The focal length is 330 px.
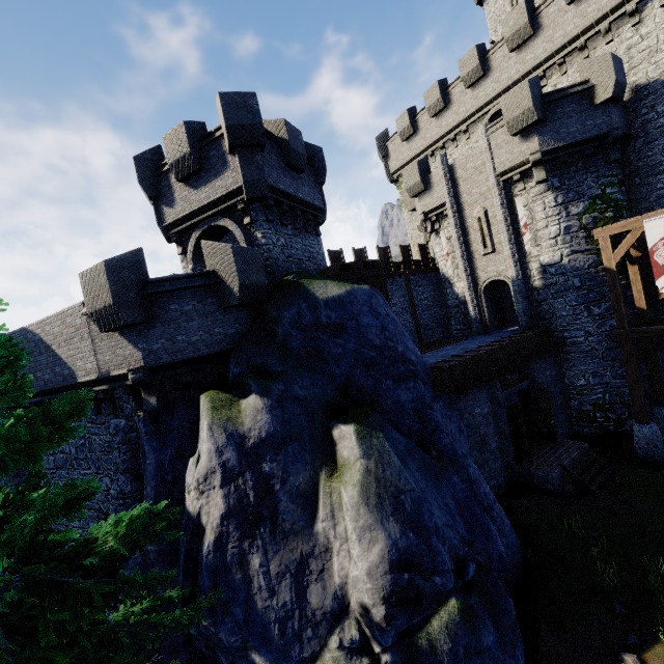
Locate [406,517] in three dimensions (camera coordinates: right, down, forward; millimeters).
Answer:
(1692, 4225, 7574)

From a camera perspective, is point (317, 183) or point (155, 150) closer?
point (155, 150)

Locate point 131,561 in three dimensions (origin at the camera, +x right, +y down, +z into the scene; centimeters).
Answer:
(-560, 641, 927)

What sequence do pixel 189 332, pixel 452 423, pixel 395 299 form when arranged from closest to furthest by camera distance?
pixel 189 332
pixel 452 423
pixel 395 299

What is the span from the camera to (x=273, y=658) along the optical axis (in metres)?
6.80

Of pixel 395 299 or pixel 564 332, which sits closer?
pixel 564 332

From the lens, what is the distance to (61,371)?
11.8 meters

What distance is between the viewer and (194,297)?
1030cm

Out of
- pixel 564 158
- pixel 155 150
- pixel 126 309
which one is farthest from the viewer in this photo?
pixel 564 158

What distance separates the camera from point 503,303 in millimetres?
21219

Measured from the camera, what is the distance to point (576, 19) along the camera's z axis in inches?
668

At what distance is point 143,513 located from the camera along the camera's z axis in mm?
6852

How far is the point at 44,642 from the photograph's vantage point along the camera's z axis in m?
4.61

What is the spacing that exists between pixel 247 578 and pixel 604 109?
74.6 feet

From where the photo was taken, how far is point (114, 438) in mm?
11672

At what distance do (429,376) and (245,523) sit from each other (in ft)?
25.4

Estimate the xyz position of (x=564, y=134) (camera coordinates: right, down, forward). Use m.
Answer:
(10.98, -9.32, 15.66)

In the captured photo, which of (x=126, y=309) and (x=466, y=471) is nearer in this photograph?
(x=126, y=309)

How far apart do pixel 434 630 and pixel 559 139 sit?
1966 cm

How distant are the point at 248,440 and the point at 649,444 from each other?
16.0 meters

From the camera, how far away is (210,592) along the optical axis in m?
7.21

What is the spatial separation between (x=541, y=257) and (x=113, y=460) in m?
20.7

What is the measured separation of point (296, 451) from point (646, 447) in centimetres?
1488
